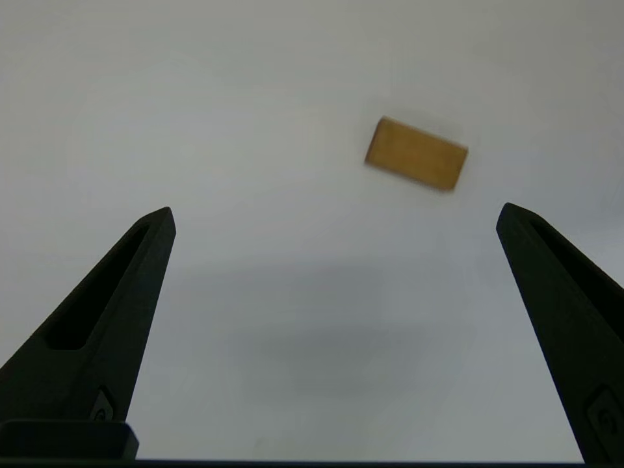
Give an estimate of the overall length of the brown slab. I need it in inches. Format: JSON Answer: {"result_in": 2.7}
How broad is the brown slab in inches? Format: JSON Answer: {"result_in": 1.4}
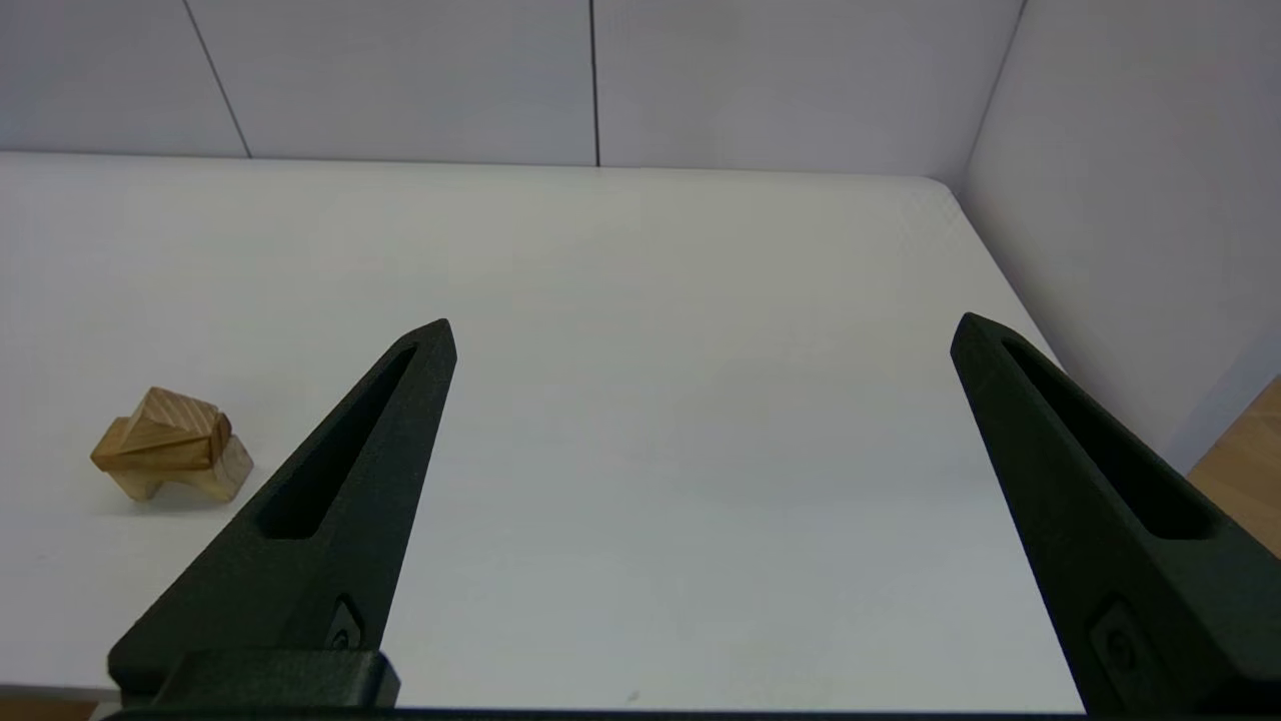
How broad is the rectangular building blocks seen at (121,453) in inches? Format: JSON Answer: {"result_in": 2.7}
